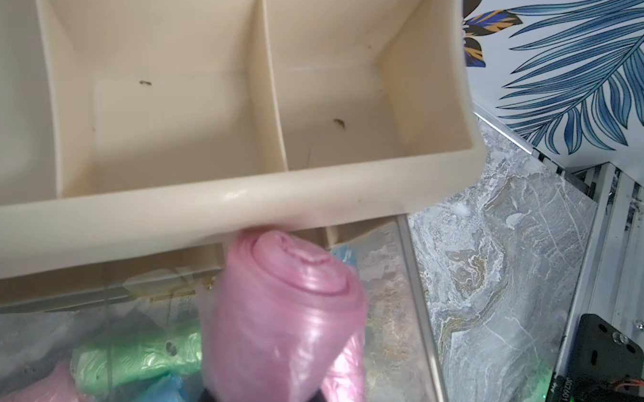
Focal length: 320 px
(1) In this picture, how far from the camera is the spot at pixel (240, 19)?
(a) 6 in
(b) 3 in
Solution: b
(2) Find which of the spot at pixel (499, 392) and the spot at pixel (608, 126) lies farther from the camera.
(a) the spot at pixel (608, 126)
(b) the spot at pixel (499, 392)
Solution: a
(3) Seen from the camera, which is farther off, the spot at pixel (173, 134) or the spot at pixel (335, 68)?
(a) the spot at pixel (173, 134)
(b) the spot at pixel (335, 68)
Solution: b
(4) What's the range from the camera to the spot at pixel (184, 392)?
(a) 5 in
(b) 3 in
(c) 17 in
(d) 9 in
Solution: d
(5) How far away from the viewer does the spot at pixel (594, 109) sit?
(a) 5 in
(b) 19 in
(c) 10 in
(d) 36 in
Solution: b
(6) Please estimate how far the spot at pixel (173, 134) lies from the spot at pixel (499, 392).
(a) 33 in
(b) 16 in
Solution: b
